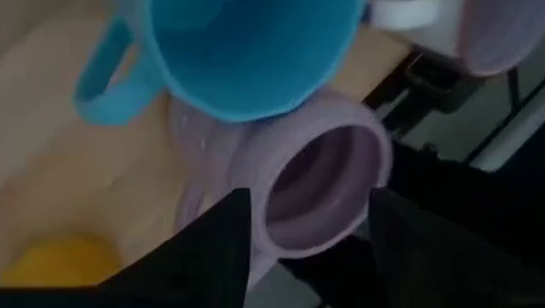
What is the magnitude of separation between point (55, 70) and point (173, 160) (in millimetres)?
92

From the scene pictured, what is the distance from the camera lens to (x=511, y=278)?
6.1 centimetres

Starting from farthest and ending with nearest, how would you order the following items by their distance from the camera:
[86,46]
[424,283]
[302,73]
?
[86,46], [302,73], [424,283]

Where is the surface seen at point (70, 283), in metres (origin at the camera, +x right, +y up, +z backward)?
(-0.111, -0.071, -0.233)

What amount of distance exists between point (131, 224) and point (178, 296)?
247 millimetres

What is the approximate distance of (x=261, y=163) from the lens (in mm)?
176

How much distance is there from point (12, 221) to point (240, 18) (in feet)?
0.57

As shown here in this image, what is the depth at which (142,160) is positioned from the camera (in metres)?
0.27

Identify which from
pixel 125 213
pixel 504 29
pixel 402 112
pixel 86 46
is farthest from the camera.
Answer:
pixel 402 112

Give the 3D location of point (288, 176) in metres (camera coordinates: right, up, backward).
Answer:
(0.009, -0.013, -0.247)

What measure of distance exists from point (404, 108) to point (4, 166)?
27.2 cm

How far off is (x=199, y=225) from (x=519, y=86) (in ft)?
6.60

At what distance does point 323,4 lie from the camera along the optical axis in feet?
0.55

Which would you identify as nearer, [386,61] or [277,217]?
[277,217]

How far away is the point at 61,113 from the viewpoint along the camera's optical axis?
0.23 m

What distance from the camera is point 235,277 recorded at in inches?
3.34

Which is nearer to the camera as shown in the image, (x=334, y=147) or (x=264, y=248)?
(x=264, y=248)

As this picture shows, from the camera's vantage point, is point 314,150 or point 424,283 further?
point 314,150

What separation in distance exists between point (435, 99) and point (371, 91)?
0.05 metres

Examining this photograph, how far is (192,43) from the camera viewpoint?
21.5 centimetres

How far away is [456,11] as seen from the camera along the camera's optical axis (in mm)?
195

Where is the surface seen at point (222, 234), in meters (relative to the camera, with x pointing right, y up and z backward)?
(-0.009, -0.015, -0.077)

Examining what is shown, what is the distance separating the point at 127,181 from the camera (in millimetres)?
268
